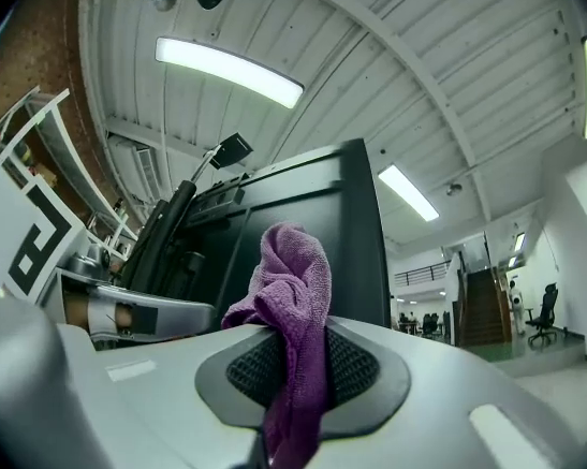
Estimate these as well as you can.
What's the distance from my viewpoint to the surface at [264, 103]? Reply in plain English.
I'd estimate 1.32 m.
So how far away from us is the surface at [186, 130] in this picture? Reply in plain English.
Looks like 1.62 m.
At what distance from the camera does the surface at [419, 201] appear? Reply in plain English.
I'd say 1.60 m.
